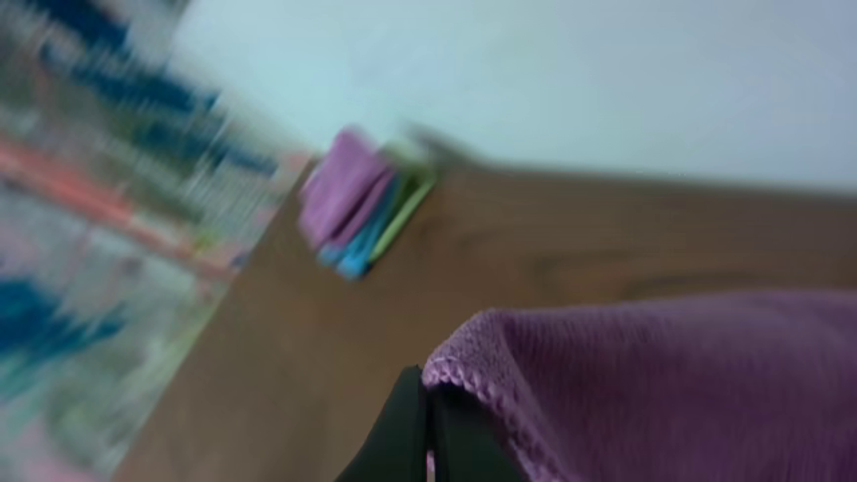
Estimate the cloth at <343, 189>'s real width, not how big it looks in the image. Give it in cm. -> Approx. 15.0 cm
